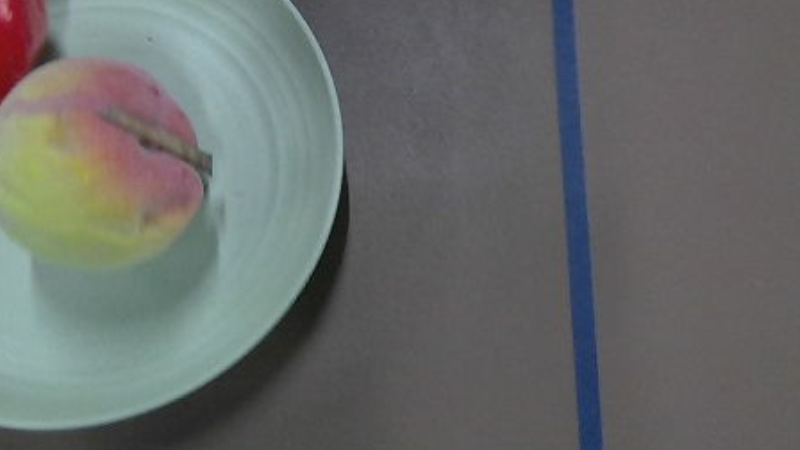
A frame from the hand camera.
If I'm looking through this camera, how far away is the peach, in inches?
Approx. 11.3 in
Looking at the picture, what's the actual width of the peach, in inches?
Approx. 3.0 in
